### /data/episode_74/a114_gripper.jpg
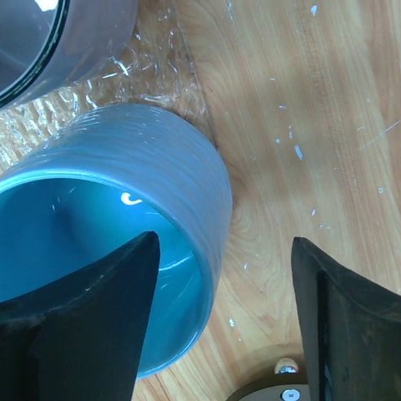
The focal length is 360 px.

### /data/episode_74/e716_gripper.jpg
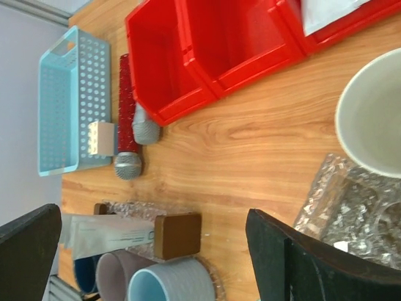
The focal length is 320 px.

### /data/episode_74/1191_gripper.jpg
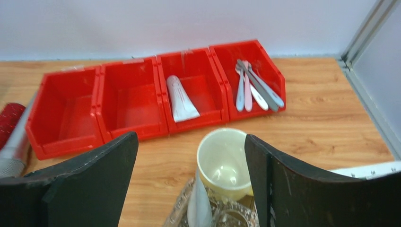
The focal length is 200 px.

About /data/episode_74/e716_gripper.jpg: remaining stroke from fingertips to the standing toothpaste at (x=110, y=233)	12.7 cm
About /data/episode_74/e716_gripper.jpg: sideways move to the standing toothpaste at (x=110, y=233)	left: 6.8 cm
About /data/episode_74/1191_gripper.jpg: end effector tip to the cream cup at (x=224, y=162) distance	17.7 cm
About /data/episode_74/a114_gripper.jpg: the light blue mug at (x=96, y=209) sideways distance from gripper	left: 7.2 cm
